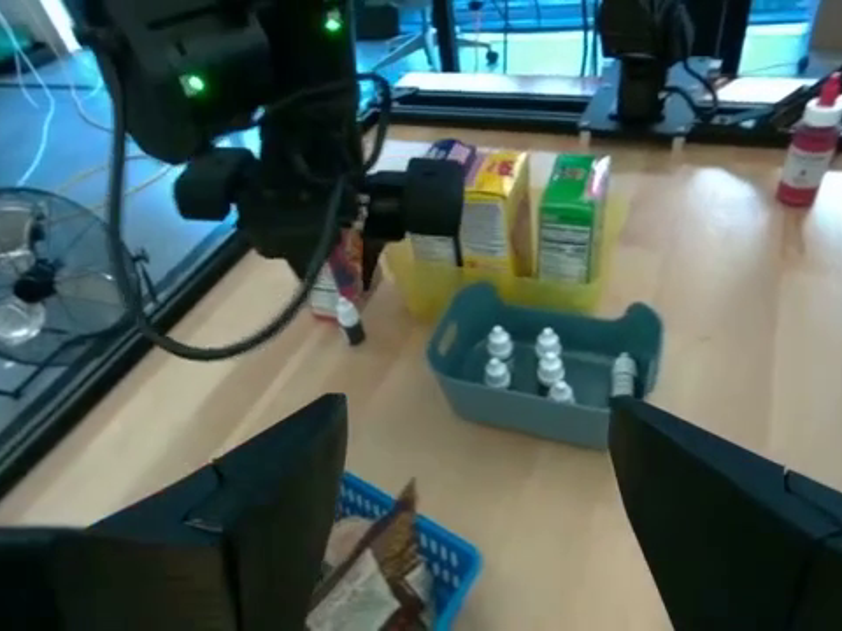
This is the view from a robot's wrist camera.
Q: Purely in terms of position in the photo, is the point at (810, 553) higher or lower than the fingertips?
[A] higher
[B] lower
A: B
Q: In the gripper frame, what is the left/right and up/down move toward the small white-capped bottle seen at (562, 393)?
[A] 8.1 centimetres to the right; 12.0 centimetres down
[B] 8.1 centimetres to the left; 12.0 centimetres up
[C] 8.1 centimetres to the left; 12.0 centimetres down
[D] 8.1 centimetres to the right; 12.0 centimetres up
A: A
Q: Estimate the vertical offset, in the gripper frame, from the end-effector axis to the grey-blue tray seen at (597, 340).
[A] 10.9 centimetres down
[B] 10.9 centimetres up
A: A
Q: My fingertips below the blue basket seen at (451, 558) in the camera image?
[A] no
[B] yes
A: A
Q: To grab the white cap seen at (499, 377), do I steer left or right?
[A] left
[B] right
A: B
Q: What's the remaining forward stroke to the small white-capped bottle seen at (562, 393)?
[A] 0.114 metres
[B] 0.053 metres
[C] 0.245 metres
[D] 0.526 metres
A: C
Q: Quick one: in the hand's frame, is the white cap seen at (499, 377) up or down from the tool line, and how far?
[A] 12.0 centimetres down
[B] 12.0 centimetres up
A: A
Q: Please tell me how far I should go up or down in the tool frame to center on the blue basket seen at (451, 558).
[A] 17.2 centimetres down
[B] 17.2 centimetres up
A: A
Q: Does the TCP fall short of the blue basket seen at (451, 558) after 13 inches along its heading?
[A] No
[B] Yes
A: A
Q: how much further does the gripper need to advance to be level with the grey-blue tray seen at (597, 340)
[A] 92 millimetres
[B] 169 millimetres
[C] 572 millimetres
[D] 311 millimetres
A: D
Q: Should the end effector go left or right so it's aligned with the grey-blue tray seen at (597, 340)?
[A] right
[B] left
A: A
